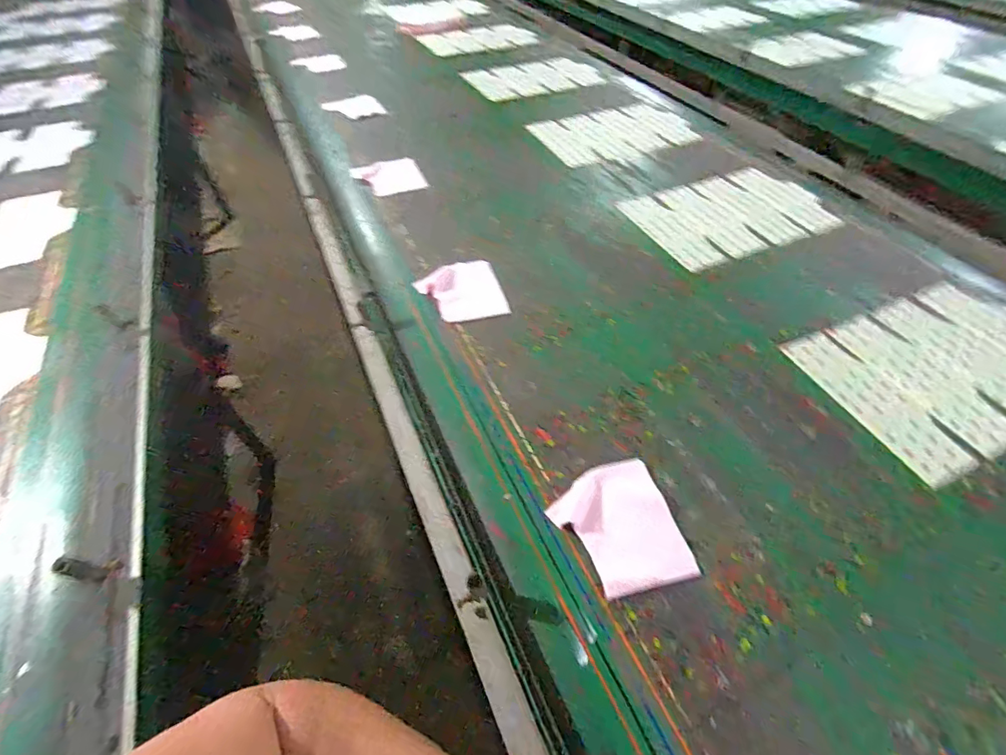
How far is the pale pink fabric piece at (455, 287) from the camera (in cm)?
86.5
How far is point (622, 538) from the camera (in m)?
0.577
